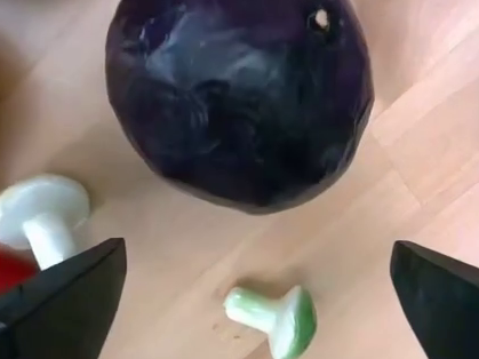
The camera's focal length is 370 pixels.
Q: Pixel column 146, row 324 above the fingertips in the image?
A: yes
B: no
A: B: no
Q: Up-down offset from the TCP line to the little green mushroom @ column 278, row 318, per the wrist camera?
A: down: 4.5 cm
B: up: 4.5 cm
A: A: down: 4.5 cm
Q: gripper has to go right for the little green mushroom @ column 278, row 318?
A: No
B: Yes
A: B: Yes
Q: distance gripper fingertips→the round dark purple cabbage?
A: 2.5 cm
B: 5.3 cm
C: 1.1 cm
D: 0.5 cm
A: B: 5.3 cm
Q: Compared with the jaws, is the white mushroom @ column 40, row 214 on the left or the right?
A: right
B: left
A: B: left
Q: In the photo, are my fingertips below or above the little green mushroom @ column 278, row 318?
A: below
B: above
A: B: above
